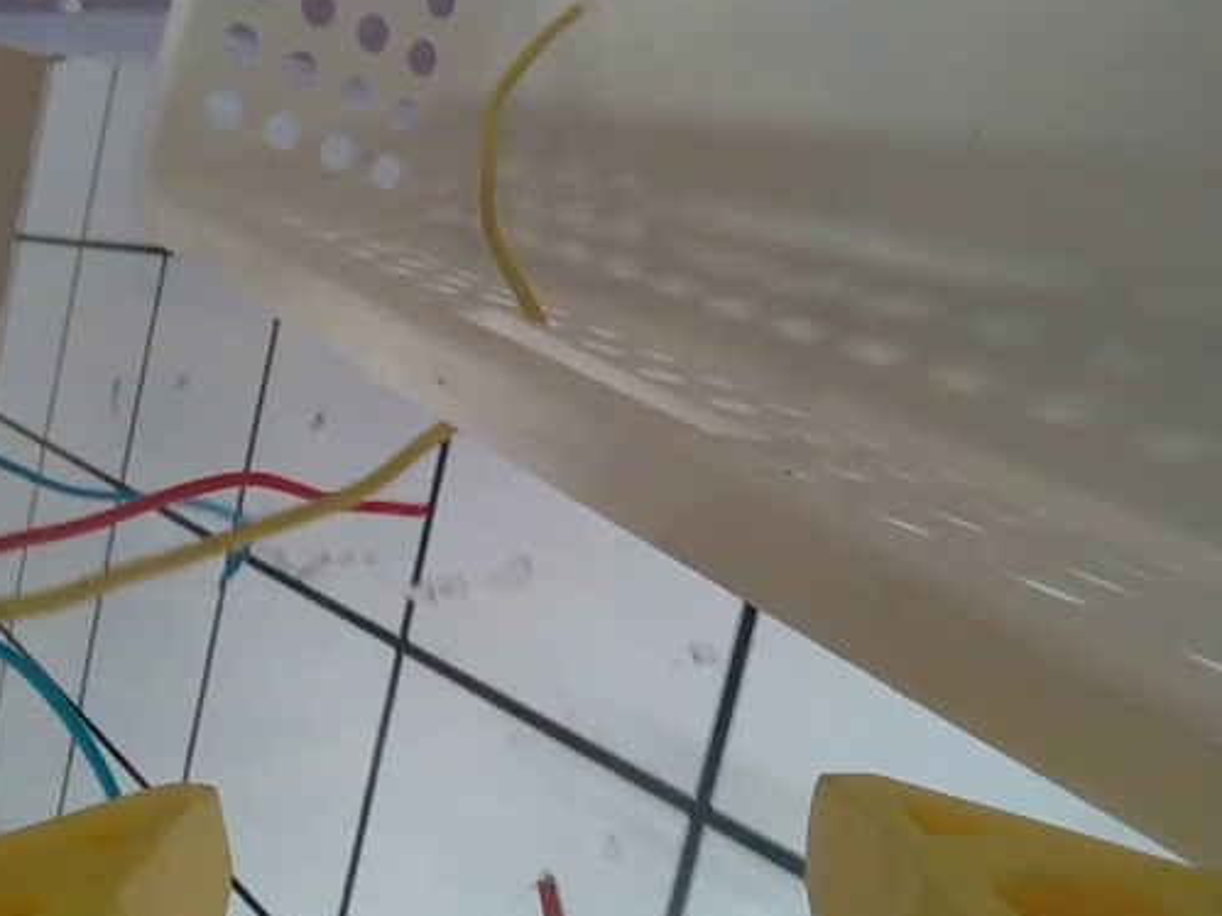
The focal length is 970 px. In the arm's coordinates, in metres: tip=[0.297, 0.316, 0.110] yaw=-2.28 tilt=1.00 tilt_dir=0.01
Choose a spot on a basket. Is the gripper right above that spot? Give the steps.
Basket: pixel (816, 243)
Spot straight below the gripper: (943, 765)
Gap right in the image ≈ -0.012 m
Gap up in the image ≈ 0.097 m
Image right, in the arm's axes = (cos(yaw), sin(yaw)) = (cos(-2.28), sin(-2.28)) = (-0.651, -0.759)
Image up, in the arm's axes = (-sin(yaw), cos(yaw)) = (0.759, -0.651)
Move = gap right × image right + gap up × image up = -0.012 × (-0.651, -0.759) + 0.097 × (0.759, -0.651) = (0.081, -0.054) m
Target = tip + move = (0.297, 0.316) + (0.081, -0.054) = (0.378, 0.262) m
Length of the move = √(0.081² + (-0.054)²) = 0.097 m
Lined up (within 0.02 m)? 0.097 ≥ 0.02, so no
